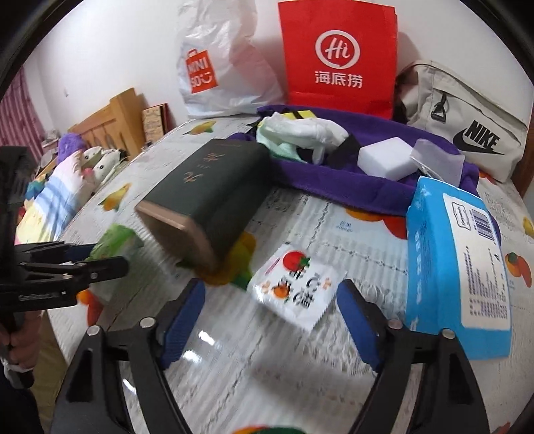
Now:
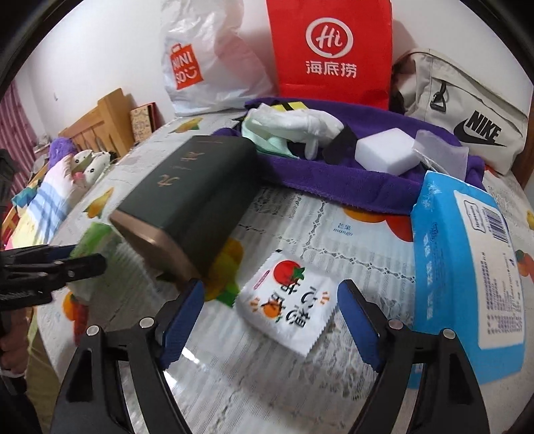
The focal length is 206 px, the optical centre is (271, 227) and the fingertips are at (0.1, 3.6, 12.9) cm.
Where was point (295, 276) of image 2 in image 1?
[302, 264]
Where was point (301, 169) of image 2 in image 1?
[309, 172]
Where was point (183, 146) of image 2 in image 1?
[203, 147]
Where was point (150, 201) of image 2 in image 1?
[177, 194]
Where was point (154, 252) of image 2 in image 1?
[179, 239]
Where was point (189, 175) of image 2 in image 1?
[210, 174]
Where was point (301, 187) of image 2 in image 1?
[308, 188]
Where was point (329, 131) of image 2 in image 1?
[335, 139]
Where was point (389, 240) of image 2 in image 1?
[386, 237]
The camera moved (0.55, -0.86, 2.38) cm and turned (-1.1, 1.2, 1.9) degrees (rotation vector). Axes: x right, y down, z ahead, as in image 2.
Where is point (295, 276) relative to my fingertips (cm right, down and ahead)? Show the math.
Same point in image 1: (302, 264)
Lens distortion: small
With the camera's turn undone = (302, 264) rotated by (1.1, -1.2, -1.9) degrees = (299, 259)
Shift in y = 259 - 276 = -17 px
Pixels from centre = 259 - 227 = 32 px
Depth = (focal length * move down - pixels from centre * move ahead) / shift = (206 * (-0.86) - 32 * 2.38) / (-17) = (-177.16 - 76.16) / (-17) = -253.32 / (-17) = 14.9 cm
Right of the camera = (x - centre x) * depth / focal length = (295 - 271) * 14.9 / 206 = 1.7 cm
Down from the camera = (y - centre y) * depth / focal length = (276 - 227) * 14.9 / 206 = 3.5 cm
Offset = (right, down, depth) - fingertips = (1.7, 3.5, 14.9) - (0.1, 3.6, 12.9) = (1.6, -0.1, 2.0) cm
Between the fingers? no
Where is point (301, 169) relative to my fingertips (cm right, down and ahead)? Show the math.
Same point in image 1: (309, 172)
Lens distortion: small
With the camera's turn undone = (309, 172) rotated by (1.1, -1.2, -1.9) degrees = (303, 167)
Shift in x = 303 - 301 = 2 px, too small to triangulate
Depth ≈ 17.7 cm
Right of the camera ≈ 2.7 cm
Down from the camera ≈ -5.1 cm
Offset = (right, down, depth) - fingertips = (2.7, -5.1, 17.7) - (0.1, 3.6, 12.9) = (2.6, -8.7, 4.8) cm
Between the fingers? no
